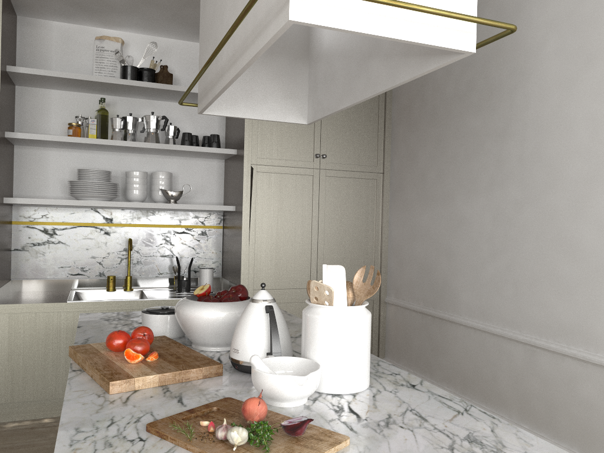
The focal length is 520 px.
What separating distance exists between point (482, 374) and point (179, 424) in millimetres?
2135

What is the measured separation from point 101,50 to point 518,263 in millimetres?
2793

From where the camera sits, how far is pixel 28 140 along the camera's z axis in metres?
3.04

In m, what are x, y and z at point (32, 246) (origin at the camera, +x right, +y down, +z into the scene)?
(-1.71, 0.13, 3.31)

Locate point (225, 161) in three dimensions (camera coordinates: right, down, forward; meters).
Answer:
(-0.55, -0.47, 3.75)

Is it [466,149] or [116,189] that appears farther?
[116,189]

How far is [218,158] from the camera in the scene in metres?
3.68

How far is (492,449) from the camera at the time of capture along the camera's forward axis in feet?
3.14

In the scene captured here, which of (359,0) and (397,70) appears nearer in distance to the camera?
(359,0)

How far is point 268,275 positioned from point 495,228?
142 cm

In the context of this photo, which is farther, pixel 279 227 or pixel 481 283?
pixel 279 227

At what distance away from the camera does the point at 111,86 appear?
323 centimetres

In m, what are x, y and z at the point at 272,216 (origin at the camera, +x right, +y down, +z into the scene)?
(-0.19, -0.06, 3.37)

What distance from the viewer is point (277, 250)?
133 inches

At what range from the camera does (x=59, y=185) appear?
3.37 m

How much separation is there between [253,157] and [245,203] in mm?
296

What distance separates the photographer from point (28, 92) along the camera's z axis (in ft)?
10.8

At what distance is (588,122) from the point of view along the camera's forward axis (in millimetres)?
2177

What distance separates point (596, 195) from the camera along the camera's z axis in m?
2.13

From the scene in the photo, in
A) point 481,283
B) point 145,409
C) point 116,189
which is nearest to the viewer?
point 145,409

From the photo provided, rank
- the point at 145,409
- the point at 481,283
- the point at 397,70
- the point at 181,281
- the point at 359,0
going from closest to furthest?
the point at 359,0, the point at 145,409, the point at 397,70, the point at 481,283, the point at 181,281

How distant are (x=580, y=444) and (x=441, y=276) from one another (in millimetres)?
1139

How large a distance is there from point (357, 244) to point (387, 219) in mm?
279
